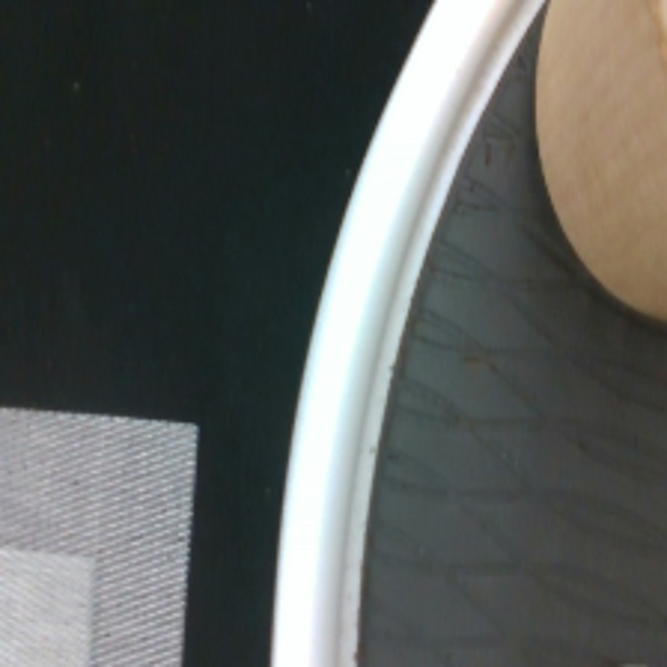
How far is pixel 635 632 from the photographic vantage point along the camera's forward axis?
0.475 feet

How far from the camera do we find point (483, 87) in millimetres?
148

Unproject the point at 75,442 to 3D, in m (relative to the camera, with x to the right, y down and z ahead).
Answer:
(-0.124, 0.033, 0.339)

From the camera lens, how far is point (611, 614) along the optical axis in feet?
0.477

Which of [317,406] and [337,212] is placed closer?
[317,406]

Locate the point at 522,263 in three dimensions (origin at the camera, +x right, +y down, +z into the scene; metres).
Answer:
(0.036, -0.010, 0.149)

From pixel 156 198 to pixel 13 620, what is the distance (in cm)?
14.3

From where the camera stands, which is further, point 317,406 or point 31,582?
point 31,582

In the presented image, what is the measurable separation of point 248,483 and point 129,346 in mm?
70

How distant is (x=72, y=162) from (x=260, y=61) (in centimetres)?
9.5

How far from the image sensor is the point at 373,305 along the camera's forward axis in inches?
5.59

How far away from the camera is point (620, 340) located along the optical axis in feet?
0.484

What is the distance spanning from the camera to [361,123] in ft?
1.105

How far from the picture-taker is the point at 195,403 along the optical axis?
335 mm

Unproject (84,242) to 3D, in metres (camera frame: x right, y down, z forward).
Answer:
(-0.122, -0.029, 0.346)

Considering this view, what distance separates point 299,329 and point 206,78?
0.298 feet

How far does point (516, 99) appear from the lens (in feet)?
0.490

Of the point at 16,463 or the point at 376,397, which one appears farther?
the point at 16,463

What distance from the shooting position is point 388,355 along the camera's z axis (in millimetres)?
148

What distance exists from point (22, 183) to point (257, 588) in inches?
6.68

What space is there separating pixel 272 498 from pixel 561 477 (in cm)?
20.0
